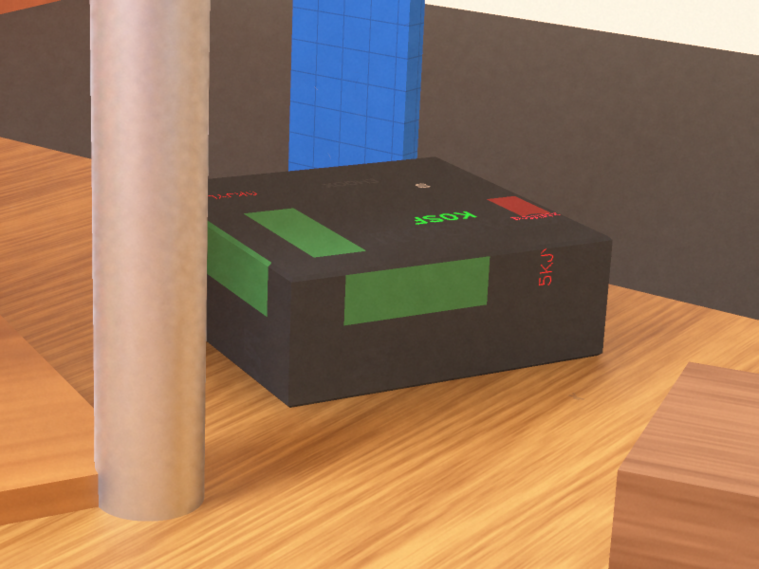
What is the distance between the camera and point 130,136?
11.31 inches

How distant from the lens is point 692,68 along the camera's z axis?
4.515 metres

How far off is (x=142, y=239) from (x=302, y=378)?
0.076 m

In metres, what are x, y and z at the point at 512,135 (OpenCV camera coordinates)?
(0.285, -0.320, 3.725)

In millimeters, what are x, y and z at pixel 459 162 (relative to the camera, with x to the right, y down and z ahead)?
(160, -244, 3481)

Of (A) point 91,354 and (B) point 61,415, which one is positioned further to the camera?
(A) point 91,354

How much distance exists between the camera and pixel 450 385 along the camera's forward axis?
14.85 inches

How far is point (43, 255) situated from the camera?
0.452 metres

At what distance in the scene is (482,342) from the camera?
14.96 inches

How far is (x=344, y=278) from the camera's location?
35.8 cm

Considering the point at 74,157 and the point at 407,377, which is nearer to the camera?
the point at 407,377

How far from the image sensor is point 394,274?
0.363 metres

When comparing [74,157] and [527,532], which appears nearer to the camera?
[527,532]

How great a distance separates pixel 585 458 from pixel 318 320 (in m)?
0.061

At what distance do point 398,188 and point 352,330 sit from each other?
0.222 ft

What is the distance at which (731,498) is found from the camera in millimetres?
225

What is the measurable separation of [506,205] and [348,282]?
66 mm
